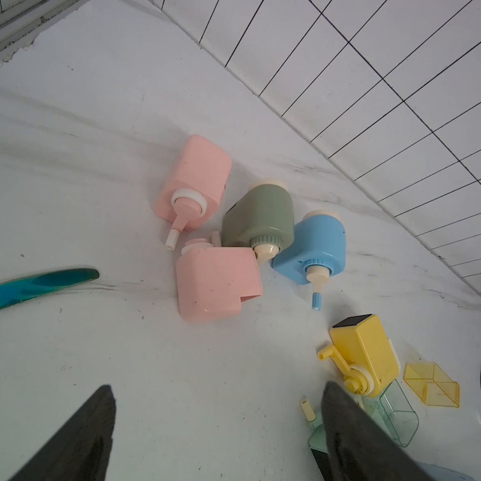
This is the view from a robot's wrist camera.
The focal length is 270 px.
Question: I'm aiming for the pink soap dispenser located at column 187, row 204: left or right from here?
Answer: left

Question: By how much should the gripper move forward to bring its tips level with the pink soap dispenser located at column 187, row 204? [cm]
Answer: 17.7

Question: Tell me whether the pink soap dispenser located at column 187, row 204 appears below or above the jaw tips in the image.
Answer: above

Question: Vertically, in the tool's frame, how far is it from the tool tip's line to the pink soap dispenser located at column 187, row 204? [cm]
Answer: 0.3 up

